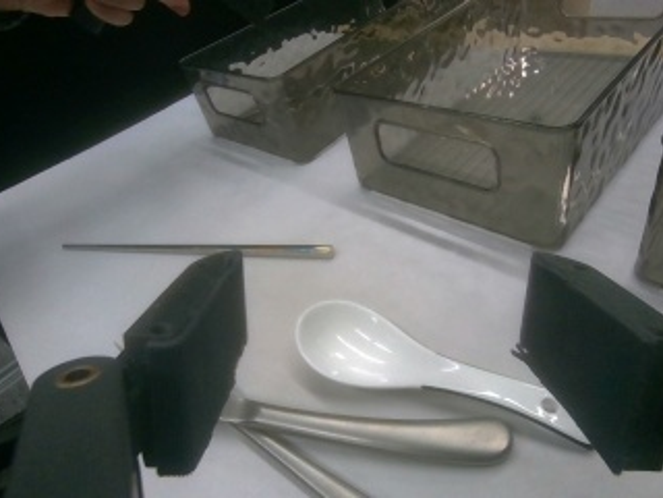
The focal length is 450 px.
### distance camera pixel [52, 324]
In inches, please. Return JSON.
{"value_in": 12.0}

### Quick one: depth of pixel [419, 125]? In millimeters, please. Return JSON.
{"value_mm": 252}

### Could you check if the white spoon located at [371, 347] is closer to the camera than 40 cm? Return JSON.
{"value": true}

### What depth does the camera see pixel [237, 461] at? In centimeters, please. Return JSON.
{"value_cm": 20.0}

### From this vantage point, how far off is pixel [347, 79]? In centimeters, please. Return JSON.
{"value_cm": 29.4}

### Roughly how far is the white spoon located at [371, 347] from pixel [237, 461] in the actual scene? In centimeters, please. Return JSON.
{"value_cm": 7.9}

